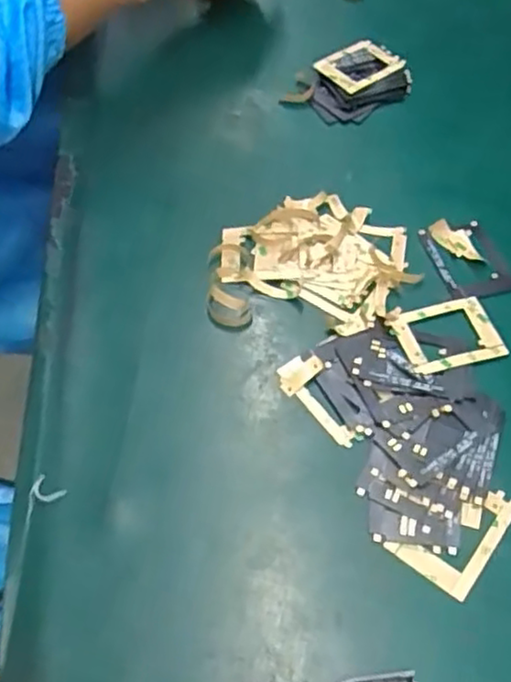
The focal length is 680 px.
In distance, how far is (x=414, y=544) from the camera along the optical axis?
11.68 inches

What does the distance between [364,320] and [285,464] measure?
94 mm

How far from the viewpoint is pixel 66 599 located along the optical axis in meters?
0.28

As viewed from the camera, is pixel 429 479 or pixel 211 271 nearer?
pixel 429 479

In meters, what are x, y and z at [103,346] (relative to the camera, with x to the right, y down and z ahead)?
(-0.079, 0.003, 0.354)

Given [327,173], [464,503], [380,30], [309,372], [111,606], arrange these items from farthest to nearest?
[380,30]
[327,173]
[309,372]
[464,503]
[111,606]

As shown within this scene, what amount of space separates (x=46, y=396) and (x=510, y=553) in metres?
0.23

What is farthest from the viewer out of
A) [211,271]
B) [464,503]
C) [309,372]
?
[211,271]

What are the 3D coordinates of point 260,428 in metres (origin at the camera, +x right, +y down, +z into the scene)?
(0.002, 0.043, 0.331)

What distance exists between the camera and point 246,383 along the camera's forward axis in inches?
13.64

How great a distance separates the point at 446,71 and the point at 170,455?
354 mm

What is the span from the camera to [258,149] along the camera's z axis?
450 mm

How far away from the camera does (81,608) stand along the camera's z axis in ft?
0.91

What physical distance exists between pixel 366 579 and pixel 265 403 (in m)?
0.10

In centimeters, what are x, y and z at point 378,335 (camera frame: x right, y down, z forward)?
(6.5, -0.3, 35.8)

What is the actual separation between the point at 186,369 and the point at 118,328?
0.04m

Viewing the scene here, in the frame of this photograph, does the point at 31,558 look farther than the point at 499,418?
No

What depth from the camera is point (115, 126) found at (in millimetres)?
461

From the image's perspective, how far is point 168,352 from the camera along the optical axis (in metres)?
0.35

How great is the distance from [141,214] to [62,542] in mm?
202

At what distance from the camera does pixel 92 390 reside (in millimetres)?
340

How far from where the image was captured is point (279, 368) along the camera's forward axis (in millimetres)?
348

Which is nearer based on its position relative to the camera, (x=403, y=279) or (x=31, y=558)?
(x=31, y=558)
